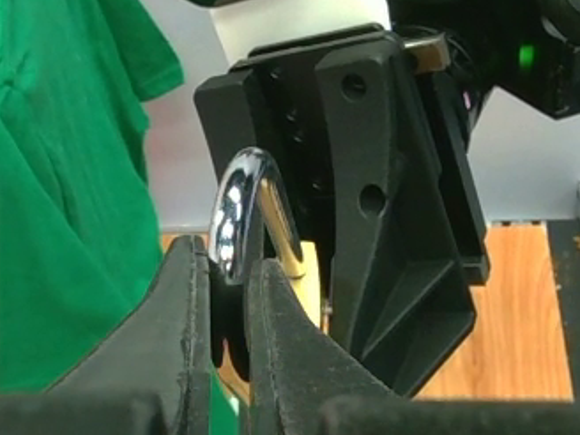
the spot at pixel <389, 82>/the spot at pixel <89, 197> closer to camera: the spot at pixel <389, 82>
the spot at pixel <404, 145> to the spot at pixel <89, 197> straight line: 12.8 inches
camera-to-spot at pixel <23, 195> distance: 12.9 inches
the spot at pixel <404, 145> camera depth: 8.3 inches
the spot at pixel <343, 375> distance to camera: 3.5 inches
